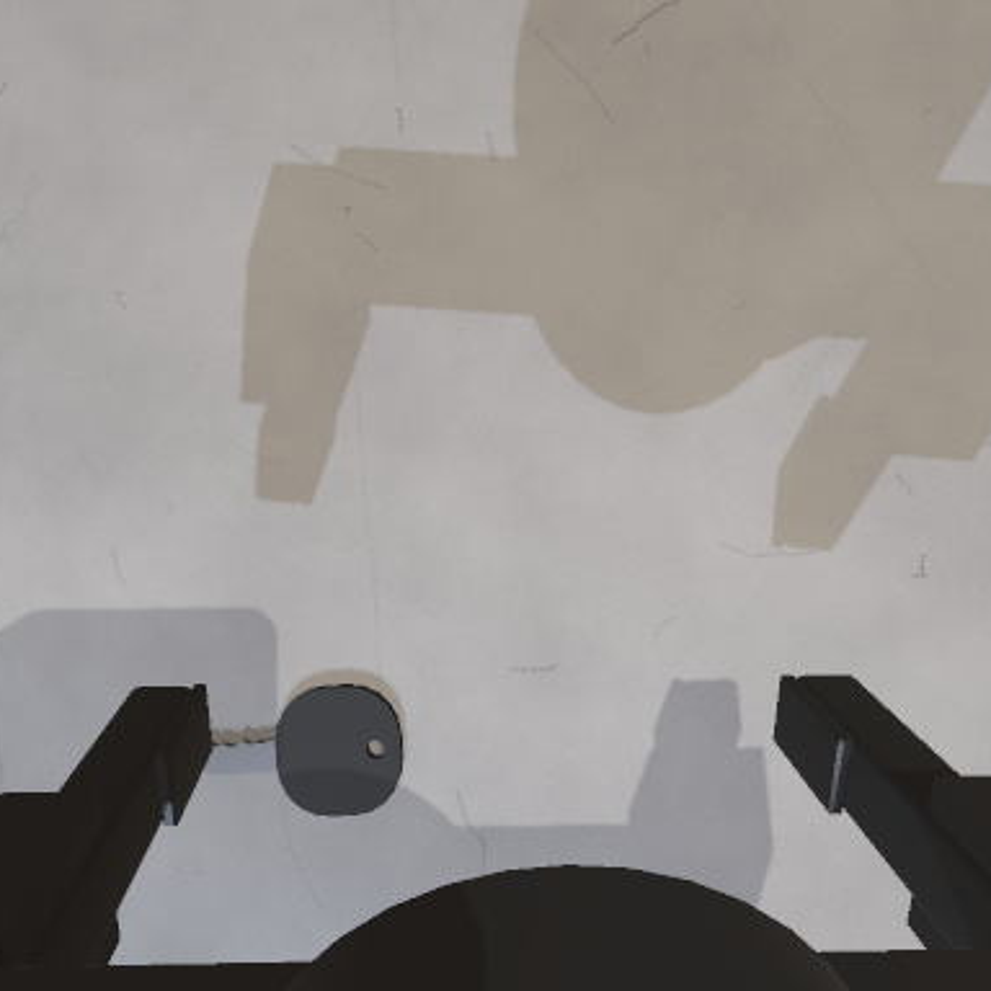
1. Describe the move, relative to the hand, that would put the fingertips at the point at (571, 21).
A. right 1 inch, then up 5 inches, then forward 3 inches B. right 1 inch, then down 5 inches, then forward 3 inches C. left 1 inch, then down 5 inches, then forward 3 inches D. left 1 inch, then up 5 inches, then forward 3 inches
A.
2. To aim the TCP right at the key located at (326, 752), is that up or down in the image?
A. down B. up
A.
3. Give me the fingertip distance to the point at (434, 486).
A. 5 inches B. 2 inches C. 3 inches
B.
4. The key located at (326, 752) — depth?
A. 7 inches B. 3 inches
A.
